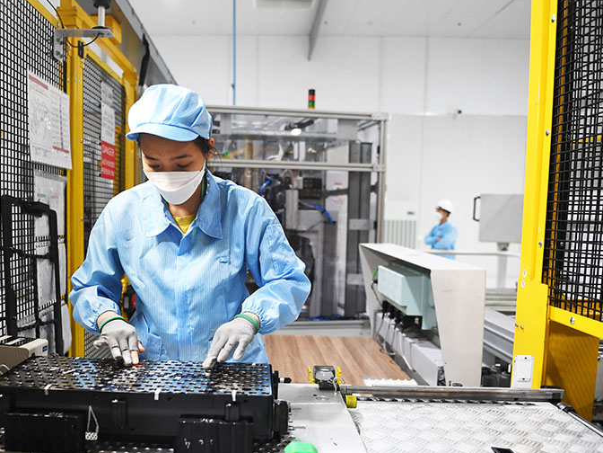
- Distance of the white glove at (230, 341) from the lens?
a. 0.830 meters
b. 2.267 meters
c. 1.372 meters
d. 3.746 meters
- c
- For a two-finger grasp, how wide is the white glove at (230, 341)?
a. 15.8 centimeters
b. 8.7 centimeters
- b
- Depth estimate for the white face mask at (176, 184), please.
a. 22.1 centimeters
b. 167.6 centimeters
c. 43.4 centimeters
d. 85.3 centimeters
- b
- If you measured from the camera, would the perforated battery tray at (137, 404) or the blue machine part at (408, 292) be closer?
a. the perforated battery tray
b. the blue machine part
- a
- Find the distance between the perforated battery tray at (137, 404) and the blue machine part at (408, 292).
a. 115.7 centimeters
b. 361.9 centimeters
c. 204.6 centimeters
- c
